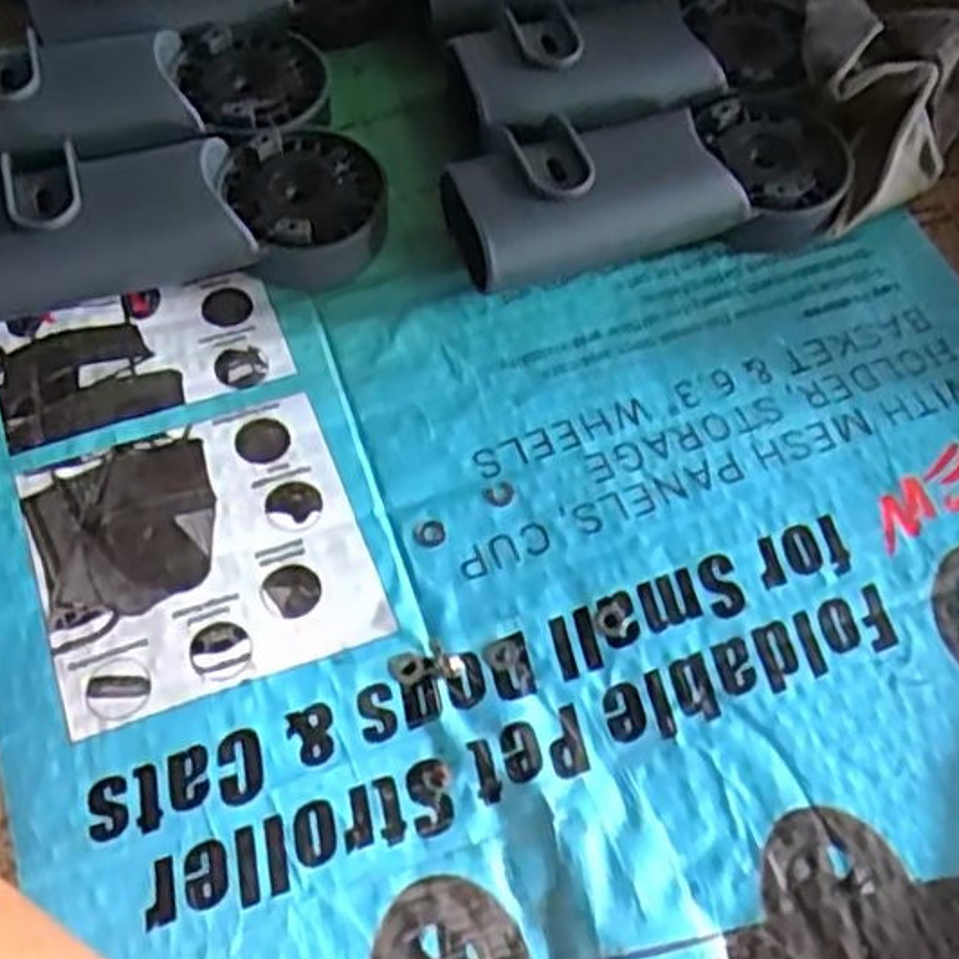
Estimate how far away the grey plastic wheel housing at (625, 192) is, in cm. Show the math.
Edge pixels: (454, 237), (727, 166)
True size ≈ 11.0 cm
Size in pixels = √((727 − 454)² + (237 − 166)²) = 282 px
Focal length ≈ 1080 px
Depth = focal length × true size / size in pixels = 1080 × 11.0 / 282 = 42.1 cm
